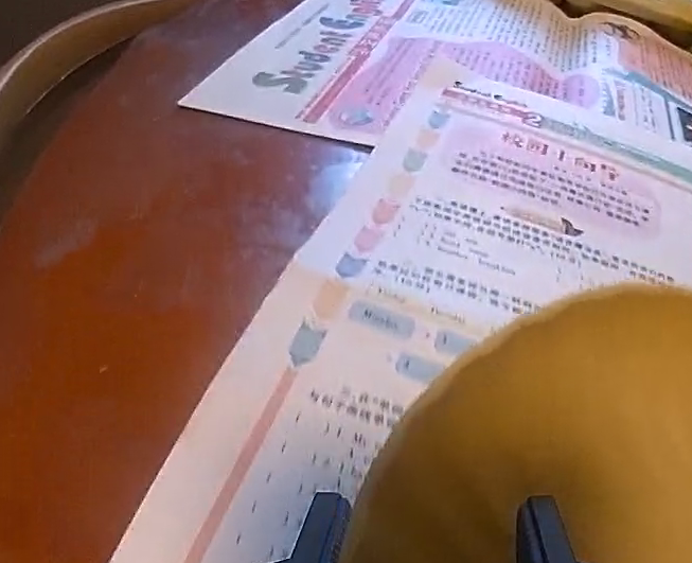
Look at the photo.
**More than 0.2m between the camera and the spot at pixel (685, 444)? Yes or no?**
no

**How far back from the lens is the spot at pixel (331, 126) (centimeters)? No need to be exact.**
The range from the camera to the spot at pixel (331, 126) is 32cm.

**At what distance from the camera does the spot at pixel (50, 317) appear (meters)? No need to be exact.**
The camera sees the spot at pixel (50, 317) at a depth of 0.22m.

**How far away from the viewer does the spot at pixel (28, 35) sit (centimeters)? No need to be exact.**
The spot at pixel (28, 35) is at a depth of 87cm.

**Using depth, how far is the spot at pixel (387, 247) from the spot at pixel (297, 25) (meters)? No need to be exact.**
Measured point to point, the spot at pixel (387, 247) and the spot at pixel (297, 25) are 0.23m apart.

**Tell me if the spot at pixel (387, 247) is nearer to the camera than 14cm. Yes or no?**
no

